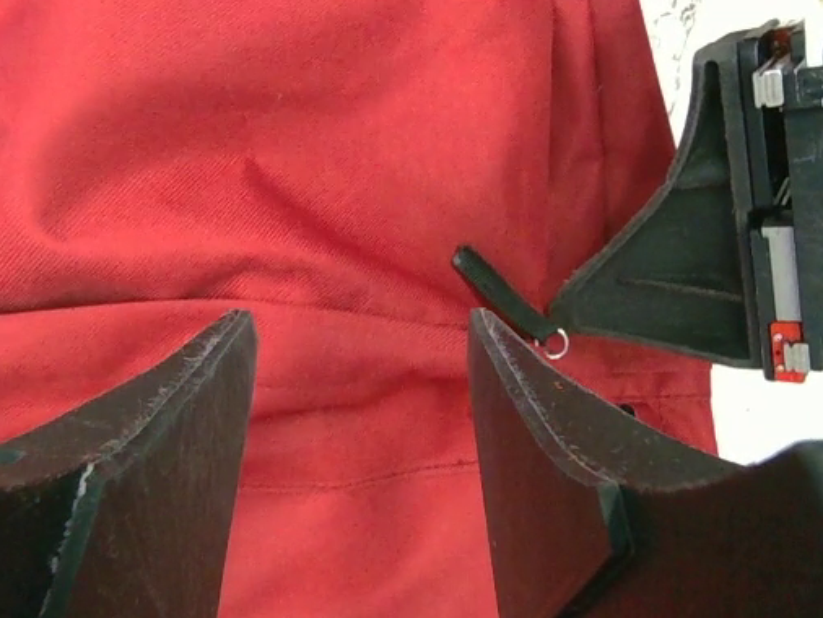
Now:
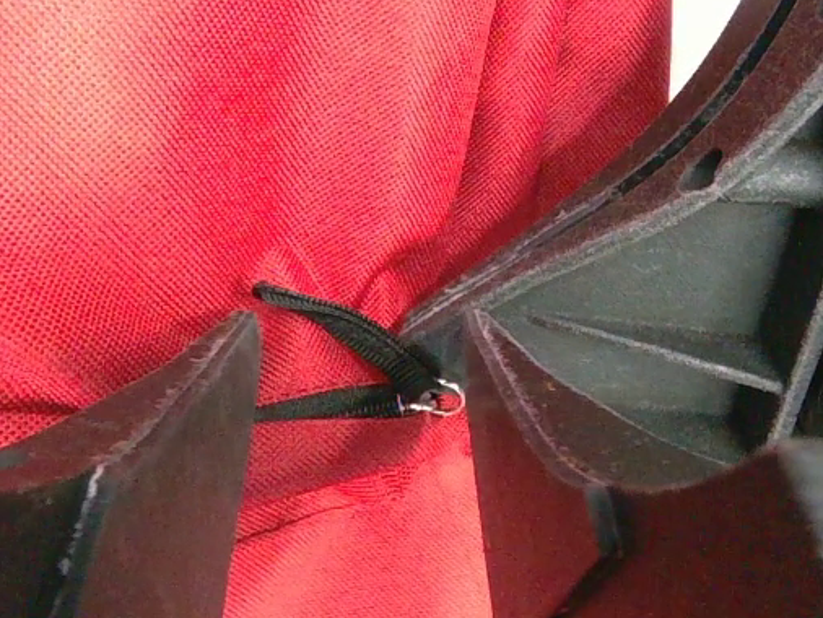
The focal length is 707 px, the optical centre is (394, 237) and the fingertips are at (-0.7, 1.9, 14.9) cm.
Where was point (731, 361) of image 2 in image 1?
[716, 286]
